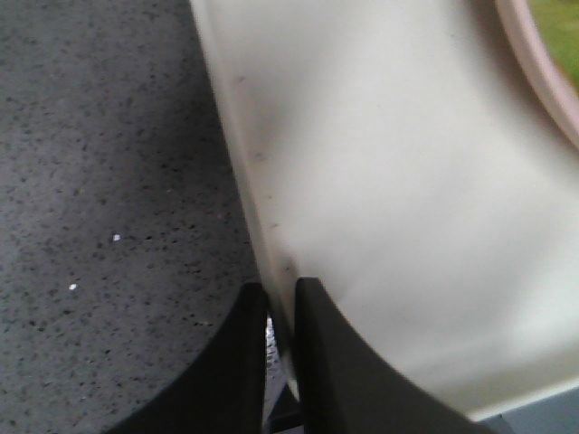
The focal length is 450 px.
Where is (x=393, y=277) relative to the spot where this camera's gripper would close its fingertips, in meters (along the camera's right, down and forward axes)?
(0.035, -0.006, 0.015)

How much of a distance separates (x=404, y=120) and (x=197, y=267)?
0.373ft

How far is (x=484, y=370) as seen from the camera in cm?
13.6

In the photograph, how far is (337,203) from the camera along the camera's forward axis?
0.136m

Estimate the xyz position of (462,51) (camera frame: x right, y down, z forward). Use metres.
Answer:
(0.059, -0.046, 0.142)

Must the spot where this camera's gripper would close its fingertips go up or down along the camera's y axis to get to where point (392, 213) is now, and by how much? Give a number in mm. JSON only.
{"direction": "up", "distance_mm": 26}

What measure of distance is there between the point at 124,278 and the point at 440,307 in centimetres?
13.3

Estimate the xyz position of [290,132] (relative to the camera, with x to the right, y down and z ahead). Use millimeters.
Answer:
(4, -20, 136)

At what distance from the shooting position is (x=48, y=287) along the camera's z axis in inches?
7.75

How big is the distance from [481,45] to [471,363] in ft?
0.323

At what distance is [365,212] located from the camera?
0.136m

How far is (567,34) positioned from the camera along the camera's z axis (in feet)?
0.458

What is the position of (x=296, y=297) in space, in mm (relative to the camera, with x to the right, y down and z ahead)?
(5, 23, 106)

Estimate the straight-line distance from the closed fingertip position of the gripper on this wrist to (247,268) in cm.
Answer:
8.7

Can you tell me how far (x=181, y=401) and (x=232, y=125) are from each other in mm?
87

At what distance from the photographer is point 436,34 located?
141 mm

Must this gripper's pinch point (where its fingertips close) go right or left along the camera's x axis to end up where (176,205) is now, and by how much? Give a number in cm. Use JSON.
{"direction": "left", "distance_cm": 4.5}

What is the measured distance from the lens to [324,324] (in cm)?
9.2

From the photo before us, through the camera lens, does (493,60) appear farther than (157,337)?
No

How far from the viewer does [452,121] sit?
140mm

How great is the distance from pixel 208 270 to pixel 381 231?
95mm

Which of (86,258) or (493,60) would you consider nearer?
(493,60)

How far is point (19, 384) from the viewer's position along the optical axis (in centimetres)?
19.4

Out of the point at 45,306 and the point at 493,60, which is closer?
the point at 493,60

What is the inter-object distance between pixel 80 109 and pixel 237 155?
3.95 inches
